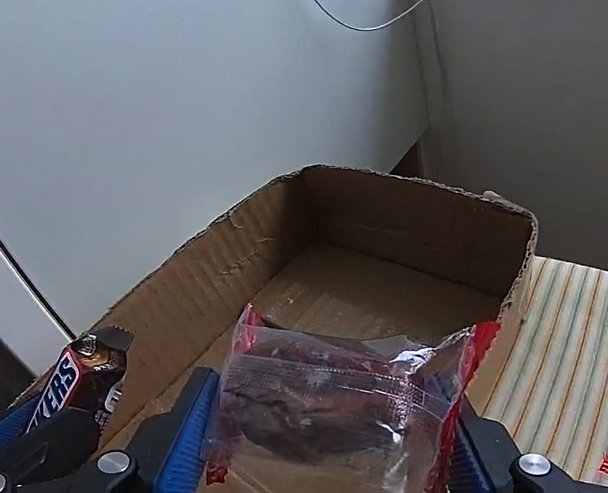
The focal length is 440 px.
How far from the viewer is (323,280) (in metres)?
0.279

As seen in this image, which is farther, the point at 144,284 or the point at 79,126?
the point at 79,126

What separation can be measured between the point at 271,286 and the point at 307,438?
19.9cm

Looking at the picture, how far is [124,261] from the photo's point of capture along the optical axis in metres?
0.308

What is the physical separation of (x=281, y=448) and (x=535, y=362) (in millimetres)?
163

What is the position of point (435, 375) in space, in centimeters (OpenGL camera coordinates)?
(2.9, -2.8, -8.9)

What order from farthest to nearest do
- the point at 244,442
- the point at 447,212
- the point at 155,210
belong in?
1. the point at 155,210
2. the point at 447,212
3. the point at 244,442

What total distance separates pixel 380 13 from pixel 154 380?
521 mm

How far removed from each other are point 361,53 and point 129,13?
321 millimetres

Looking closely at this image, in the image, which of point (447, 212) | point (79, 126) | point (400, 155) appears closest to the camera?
point (447, 212)

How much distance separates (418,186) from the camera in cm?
23.3

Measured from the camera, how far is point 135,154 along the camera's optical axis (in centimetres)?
29.9

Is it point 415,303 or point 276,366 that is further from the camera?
point 415,303

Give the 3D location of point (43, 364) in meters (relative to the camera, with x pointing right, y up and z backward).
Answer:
(-0.180, -0.078, -0.253)

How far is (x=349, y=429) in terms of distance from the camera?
8.5cm

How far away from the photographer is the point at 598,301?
0.208 m

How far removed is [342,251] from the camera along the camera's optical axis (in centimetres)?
29.7

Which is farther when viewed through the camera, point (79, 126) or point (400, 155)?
point (400, 155)

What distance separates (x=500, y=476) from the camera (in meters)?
0.069

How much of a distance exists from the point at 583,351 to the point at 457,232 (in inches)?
3.81

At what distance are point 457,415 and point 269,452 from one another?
0.043 m

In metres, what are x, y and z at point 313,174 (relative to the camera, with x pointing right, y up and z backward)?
(0.006, 0.047, -0.280)

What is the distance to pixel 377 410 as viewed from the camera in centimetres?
8.5
